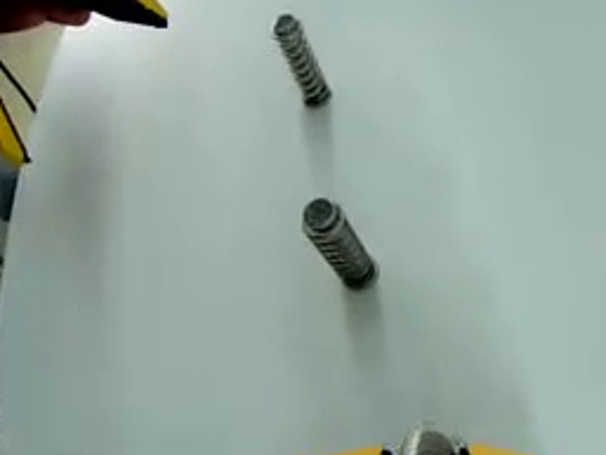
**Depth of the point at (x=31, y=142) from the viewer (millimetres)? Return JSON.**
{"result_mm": 361}

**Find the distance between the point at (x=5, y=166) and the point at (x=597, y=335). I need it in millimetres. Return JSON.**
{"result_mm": 412}

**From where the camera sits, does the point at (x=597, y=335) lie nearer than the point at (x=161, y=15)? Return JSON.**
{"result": true}

